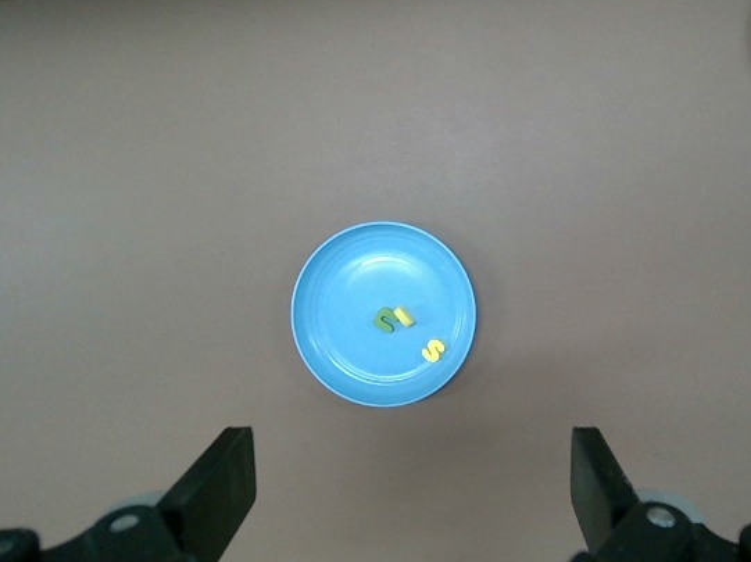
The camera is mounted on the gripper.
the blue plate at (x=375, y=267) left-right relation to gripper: left
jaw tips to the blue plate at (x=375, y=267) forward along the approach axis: 42.8 centimetres
